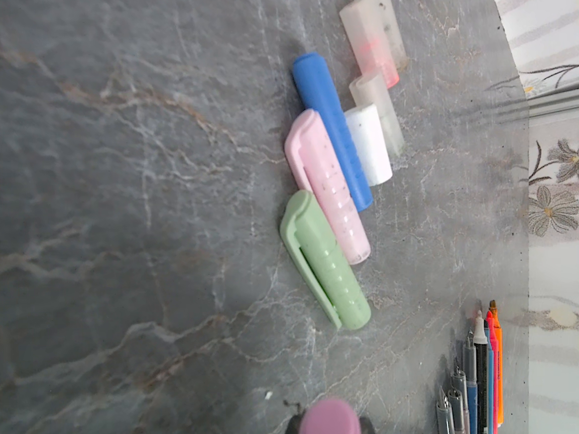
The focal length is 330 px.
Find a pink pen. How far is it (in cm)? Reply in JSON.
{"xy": [313, 162], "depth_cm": 11.5}
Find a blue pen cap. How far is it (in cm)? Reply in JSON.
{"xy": [309, 68], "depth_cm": 11.4}
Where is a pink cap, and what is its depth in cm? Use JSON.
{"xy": [329, 432], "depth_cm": 7.9}
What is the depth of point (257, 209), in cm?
10.5
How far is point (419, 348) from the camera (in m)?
0.207
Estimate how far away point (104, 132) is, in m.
0.071
